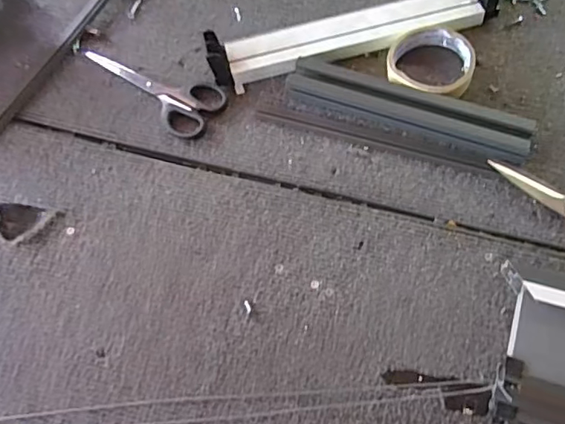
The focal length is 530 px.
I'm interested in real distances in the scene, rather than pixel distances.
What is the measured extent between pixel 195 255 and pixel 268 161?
11.1 centimetres

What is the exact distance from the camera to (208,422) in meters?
0.432

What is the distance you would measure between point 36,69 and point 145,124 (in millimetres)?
152

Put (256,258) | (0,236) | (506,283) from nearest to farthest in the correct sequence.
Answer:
1. (506,283)
2. (256,258)
3. (0,236)

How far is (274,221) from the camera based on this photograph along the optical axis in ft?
1.604

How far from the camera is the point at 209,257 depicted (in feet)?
1.599

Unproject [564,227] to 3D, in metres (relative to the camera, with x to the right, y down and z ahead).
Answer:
(0.251, 0.014, 0.440)

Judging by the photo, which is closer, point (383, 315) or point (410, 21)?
point (383, 315)

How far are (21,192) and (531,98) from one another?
1.669ft

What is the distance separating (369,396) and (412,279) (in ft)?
0.332

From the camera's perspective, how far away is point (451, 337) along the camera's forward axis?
42.1 centimetres

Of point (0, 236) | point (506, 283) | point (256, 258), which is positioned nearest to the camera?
point (506, 283)

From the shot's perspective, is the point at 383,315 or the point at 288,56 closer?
the point at 383,315

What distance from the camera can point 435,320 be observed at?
1.408 feet

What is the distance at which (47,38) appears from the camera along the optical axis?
638 mm

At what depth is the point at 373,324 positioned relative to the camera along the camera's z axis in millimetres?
437

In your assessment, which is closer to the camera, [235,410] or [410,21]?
[235,410]

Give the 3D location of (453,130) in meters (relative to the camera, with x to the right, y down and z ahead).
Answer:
(0.169, -0.080, 0.497)

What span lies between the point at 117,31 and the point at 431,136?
1.228ft

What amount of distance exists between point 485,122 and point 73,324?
0.412 m

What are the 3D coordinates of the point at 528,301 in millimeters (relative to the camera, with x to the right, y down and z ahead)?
(195, 71, 396)

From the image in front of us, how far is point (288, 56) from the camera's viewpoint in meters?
0.544

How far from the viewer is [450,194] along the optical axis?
0.473 m
